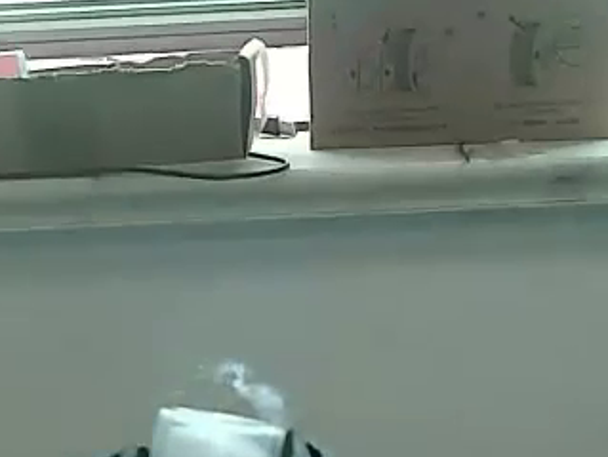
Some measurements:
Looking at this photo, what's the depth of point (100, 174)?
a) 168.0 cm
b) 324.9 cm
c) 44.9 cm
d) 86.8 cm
c
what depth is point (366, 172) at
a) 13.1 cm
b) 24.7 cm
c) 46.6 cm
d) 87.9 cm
c
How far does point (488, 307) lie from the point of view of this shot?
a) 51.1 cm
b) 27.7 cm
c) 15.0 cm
a
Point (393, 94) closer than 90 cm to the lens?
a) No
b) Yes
b
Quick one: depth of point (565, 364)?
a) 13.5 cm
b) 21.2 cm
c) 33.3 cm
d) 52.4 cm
d
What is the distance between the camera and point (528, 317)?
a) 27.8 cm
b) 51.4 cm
b
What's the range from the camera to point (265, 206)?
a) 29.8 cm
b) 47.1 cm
b
